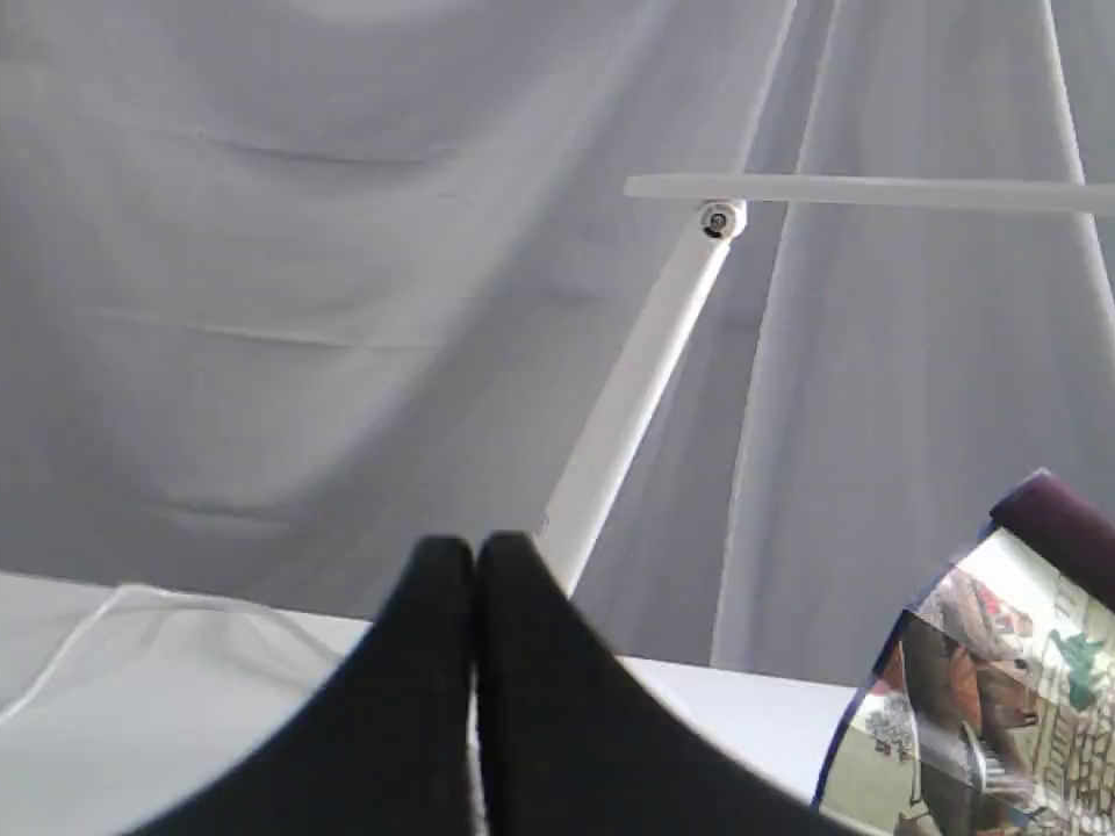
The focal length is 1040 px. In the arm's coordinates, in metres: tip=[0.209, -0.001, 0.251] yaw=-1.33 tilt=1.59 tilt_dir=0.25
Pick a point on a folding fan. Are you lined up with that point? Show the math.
Folding fan: at (1034, 684)
Going straight down, the gripper lands: below the picture
Offset right in the picture ≈ 0.248 m
Offset up in the picture ≈ 0.238 m
Picture right, in the arm's axes = (cos(yaw), sin(yaw)) = (cos(-1.33), sin(-1.33)) = (0.238, -0.971)
Picture up, in the arm's axes = (-sin(yaw), cos(yaw)) = (0.971, 0.238)
Move = offset right * picture right + offset up * picture up = 0.248 * (0.238, -0.971) + 0.238 * (0.971, 0.238) = (0.290, -0.184) m
Target = tip + move = (0.209, -0.001) + (0.290, -0.184) = (0.499, -0.185) m
Distance to move = sqrt(0.290^2 + (-0.184)^2) = 0.343 m
Lined up (within 0.02 m)? 0.343 >= 0.02, so no
